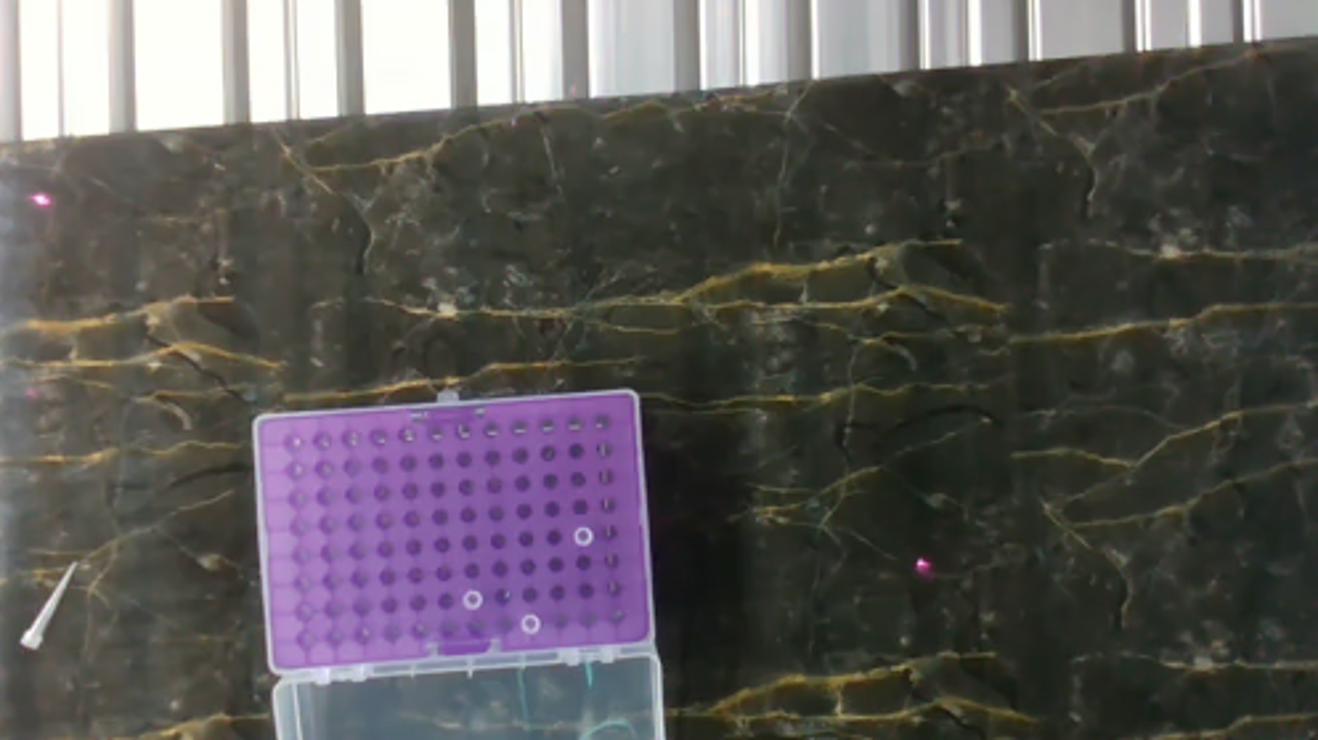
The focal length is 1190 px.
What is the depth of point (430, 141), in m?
0.424
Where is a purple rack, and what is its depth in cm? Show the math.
Location: (454, 510)
Edges: (265, 544), (646, 518)
Size in pixels = sqrt((646 - 265)**2 + (544 - 518)**2) = 382 px
True size ~ 12.1 cm
Depth = focal length * true size / size in pixels = 1190 * 12.1 / 382 = 37.7 cm
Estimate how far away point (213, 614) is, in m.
0.423
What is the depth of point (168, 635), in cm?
42.2
